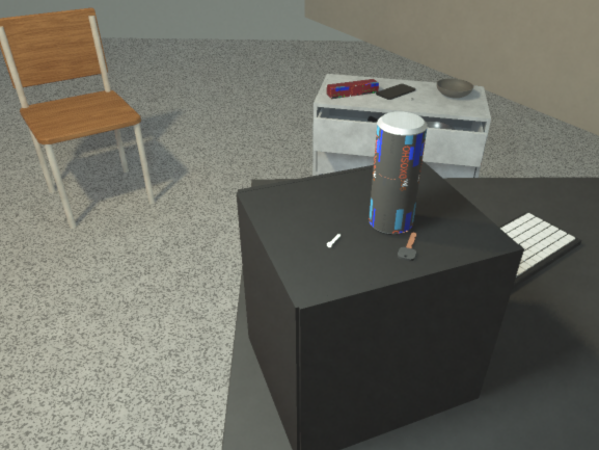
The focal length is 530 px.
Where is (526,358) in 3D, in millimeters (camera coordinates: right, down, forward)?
(355, 208, 807)

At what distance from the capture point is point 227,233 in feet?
8.231

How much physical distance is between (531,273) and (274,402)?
531 millimetres

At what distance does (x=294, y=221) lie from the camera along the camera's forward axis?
637mm

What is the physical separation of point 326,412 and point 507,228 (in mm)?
624

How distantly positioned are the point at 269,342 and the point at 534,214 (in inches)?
28.78

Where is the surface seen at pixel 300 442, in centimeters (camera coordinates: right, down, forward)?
(0.1, 26.5, 64.6)

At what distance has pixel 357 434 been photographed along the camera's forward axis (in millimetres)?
682

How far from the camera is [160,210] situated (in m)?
2.668

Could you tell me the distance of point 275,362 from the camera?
674mm

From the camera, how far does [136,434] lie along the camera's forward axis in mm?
1654

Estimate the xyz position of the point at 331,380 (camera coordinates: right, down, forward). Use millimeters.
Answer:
(37, 177, 598)

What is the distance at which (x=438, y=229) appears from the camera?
624 millimetres

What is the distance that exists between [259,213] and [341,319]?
180mm

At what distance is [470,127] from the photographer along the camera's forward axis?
6.842ft

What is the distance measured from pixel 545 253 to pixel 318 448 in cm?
60.4

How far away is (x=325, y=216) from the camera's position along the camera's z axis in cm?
64.6

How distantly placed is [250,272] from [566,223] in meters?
0.750
